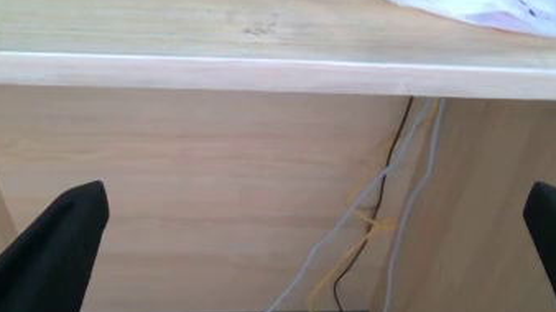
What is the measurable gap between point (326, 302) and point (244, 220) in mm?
315

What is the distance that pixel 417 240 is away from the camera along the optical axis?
3.025 feet

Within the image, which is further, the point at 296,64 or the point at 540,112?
the point at 540,112

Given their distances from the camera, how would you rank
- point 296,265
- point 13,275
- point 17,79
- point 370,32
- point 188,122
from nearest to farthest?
1. point 13,275
2. point 17,79
3. point 370,32
4. point 188,122
5. point 296,265

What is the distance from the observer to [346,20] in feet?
1.047

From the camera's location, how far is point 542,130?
58.7 cm

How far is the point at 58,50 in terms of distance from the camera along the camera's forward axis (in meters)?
0.268

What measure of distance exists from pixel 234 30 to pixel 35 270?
0.712ft

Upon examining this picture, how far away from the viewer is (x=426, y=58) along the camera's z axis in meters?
0.297

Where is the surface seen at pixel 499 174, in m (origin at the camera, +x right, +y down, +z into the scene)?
(0.274, 0.025, 0.670)

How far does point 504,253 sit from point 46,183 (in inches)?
29.07

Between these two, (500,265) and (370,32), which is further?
(500,265)

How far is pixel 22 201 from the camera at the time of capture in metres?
0.958

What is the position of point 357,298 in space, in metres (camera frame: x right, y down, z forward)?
(0.176, 0.318, 1.173)

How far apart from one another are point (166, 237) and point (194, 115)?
296mm

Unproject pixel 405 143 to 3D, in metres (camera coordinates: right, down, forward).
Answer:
(0.204, -0.018, 0.877)

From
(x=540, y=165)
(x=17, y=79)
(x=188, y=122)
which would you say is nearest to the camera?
(x=17, y=79)

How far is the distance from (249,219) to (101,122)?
32.4 centimetres

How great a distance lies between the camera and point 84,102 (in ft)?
2.747

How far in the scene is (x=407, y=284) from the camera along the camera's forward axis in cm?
96.2

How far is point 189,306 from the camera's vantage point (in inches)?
46.94

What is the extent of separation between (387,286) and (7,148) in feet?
2.442

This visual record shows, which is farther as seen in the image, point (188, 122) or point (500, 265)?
point (188, 122)
